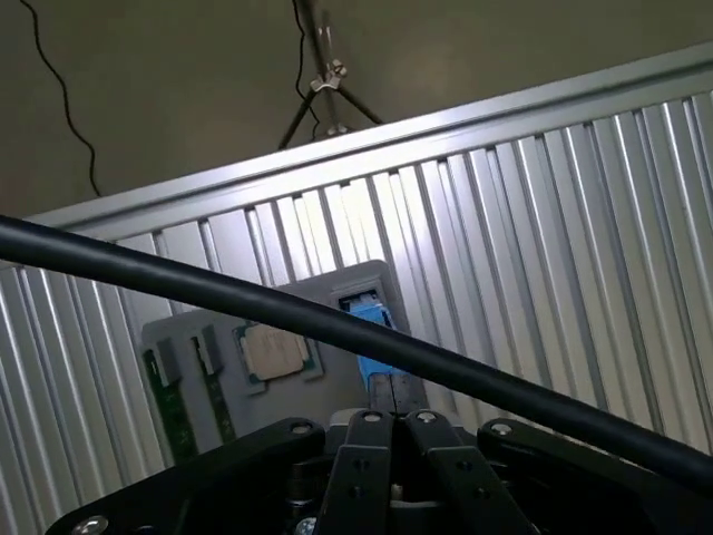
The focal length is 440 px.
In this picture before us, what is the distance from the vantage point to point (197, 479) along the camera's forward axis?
0.278 feet

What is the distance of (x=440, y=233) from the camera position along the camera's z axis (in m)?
0.355

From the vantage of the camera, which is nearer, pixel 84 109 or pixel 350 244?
pixel 350 244

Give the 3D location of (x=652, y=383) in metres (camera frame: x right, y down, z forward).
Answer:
(0.242, 0.091, 0.355)

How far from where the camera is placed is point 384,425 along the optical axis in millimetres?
110

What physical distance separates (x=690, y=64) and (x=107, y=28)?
1401mm

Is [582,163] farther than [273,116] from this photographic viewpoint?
No

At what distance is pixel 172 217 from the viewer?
1.174ft

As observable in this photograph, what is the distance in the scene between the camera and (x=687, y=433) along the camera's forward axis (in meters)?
0.354

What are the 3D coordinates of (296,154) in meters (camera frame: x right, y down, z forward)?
(-0.048, -0.095, 0.355)

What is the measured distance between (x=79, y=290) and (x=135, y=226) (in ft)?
0.231

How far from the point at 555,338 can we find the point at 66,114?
139.1 centimetres

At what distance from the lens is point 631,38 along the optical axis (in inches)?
47.02

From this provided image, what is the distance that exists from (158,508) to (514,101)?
0.365m

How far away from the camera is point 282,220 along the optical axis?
1.169ft

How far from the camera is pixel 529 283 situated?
1.162 feet

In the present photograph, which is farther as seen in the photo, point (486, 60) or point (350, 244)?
point (486, 60)

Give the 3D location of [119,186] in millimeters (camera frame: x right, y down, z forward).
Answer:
(-654, -237, 1204)

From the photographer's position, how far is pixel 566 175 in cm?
35.2

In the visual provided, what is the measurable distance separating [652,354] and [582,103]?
0.213 metres

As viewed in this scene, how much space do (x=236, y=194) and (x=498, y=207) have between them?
8.37 inches

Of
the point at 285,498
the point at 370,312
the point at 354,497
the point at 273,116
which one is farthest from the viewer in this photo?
the point at 273,116

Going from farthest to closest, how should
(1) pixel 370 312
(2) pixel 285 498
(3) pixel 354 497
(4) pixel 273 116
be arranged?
(4) pixel 273 116, (1) pixel 370 312, (2) pixel 285 498, (3) pixel 354 497
